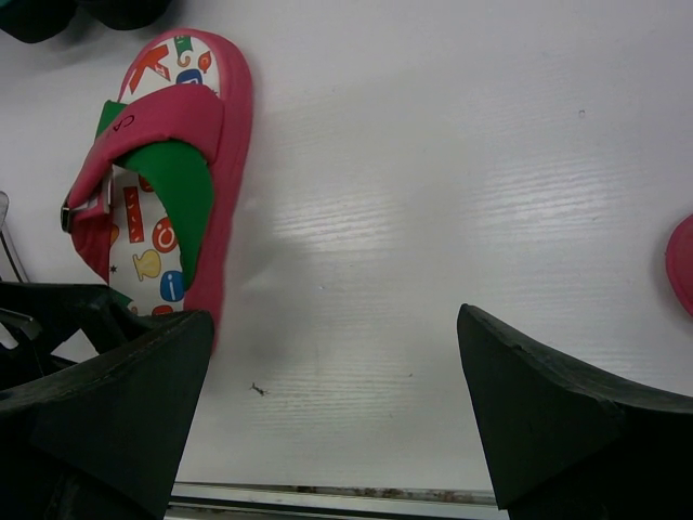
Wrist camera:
**What is the distance between pixel (x=280, y=69) and pixel (x=184, y=296), measured point to point in cm?**
18.2 centimetres

**What is the distance between pixel (x=566, y=182) and pixel (x=645, y=44), measured point to point in cm?**
9.5 centimetres

**What is the distance between pixel (x=208, y=27) and pixel (x=590, y=312), measured point to point in cm?**
34.9 centimetres

**Which is nearer in depth, pixel (x=566, y=182) or pixel (x=280, y=69)?**
pixel (x=566, y=182)

**Distance of pixel (x=208, y=27) from the lens in cm?**
33.7 centimetres

**In terms of distance from the camera, does pixel (x=590, y=312) exceed pixel (x=40, y=91)? Return a boolean.**
false

**Along the viewing direction, how far away is pixel (x=184, y=296) in cm?**
29.5 centimetres

**So how far away from us is pixel (x=645, y=44) in this picture in cm?**
26.1 centimetres

